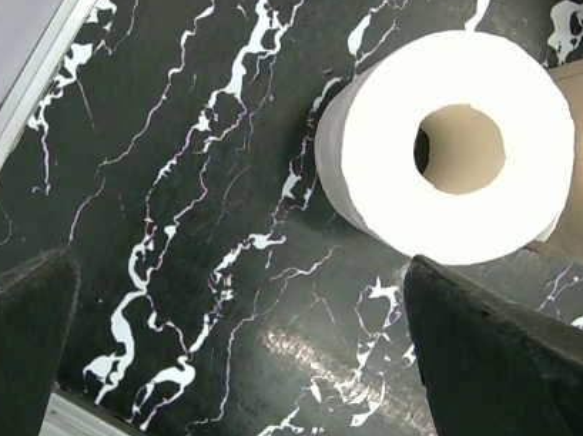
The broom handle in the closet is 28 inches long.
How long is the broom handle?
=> 28 inches
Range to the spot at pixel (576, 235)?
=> 10.9 inches
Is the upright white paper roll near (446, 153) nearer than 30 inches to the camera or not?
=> Yes
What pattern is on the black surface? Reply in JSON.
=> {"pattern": "white marble-like veins"}
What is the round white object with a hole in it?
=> It is a roll of white paper, like toilet paper.
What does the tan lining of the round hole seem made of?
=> Cardboard
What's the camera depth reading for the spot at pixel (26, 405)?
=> 4.6 inches
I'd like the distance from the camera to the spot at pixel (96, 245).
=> 13.4 inches
